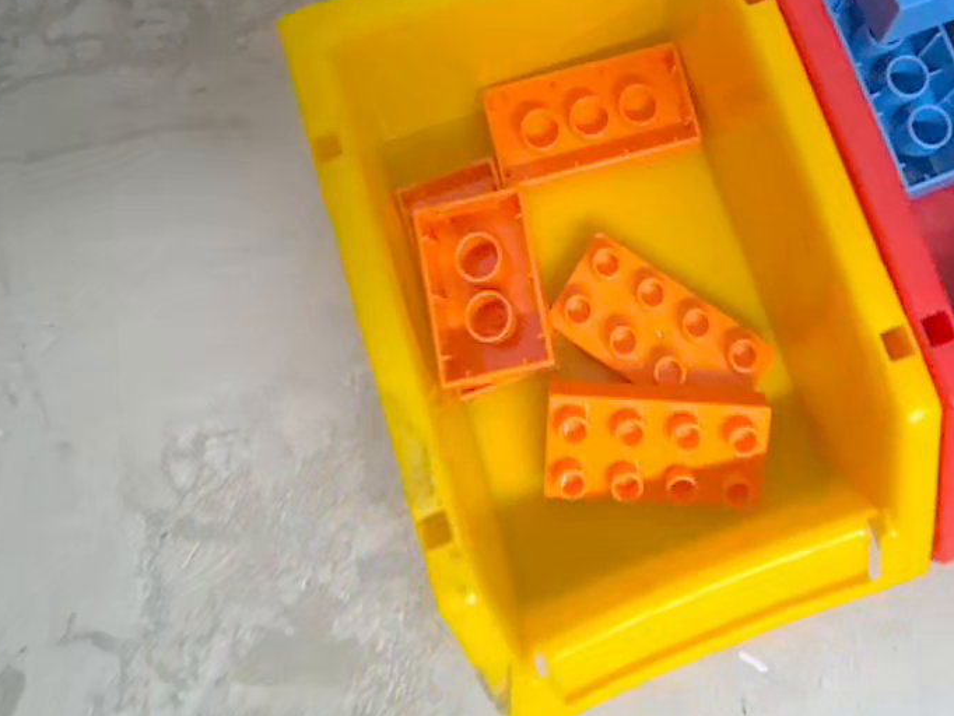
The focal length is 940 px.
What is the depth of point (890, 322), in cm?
21.9
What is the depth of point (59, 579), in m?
0.285
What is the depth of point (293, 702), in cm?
27.8
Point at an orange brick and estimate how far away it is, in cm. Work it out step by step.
Pixel: (585, 116)
Edges: (579, 65), (602, 165)
Apparent span = √((602 - 579)² + (165 - 65)²) = 103 px
Actual span ≈ 3.0 cm
Depth = focal length · actual span / apparent span = 940 · 3.0 / 103 = 27.4 cm
